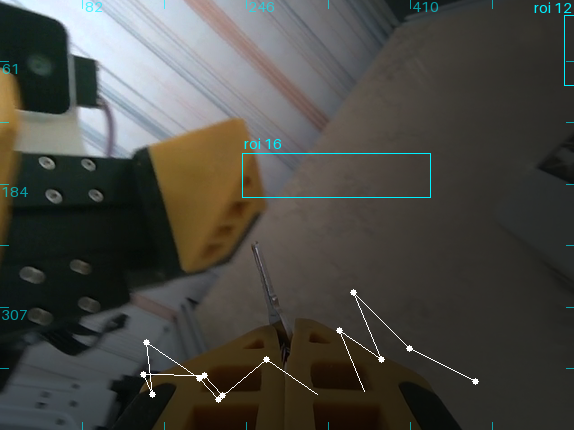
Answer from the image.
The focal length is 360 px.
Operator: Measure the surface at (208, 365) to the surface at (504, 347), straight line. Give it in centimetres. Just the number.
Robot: 30.2
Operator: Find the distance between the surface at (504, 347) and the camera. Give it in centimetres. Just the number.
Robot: 29.0
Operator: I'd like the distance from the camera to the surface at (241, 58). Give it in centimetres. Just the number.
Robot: 66.8
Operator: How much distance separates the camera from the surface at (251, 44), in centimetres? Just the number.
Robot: 66.8
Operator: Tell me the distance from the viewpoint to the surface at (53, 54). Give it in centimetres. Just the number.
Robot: 15.2
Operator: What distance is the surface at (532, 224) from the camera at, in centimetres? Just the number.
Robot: 24.1
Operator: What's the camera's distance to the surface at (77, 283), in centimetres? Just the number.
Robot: 13.2
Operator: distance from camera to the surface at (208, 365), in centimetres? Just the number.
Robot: 7.1
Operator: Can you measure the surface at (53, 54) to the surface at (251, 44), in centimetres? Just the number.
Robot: 57.6
